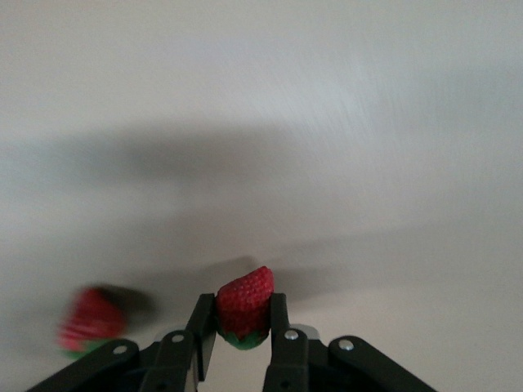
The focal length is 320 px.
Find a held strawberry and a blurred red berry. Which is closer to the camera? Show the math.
Held strawberry: pixel (243, 306), depth ≈ 14.9 cm
Blurred red berry: pixel (92, 322), depth ≈ 17.6 cm
Depths: 14.9 < 17.6
Closer to the camera: held strawberry
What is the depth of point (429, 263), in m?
0.197
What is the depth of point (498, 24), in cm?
17.1
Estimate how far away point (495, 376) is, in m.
0.215
